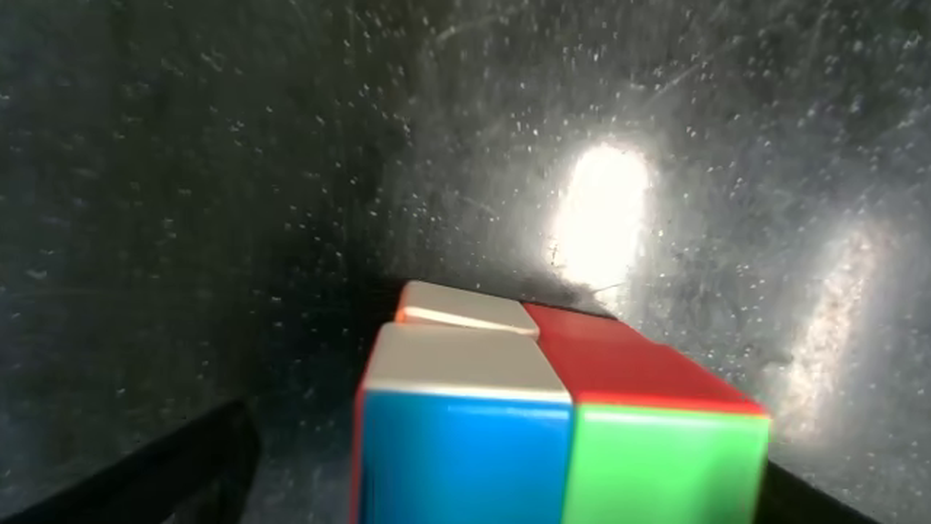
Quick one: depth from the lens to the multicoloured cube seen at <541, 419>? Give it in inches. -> 2.2 in
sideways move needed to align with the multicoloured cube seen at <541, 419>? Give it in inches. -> 0.4 in to the right
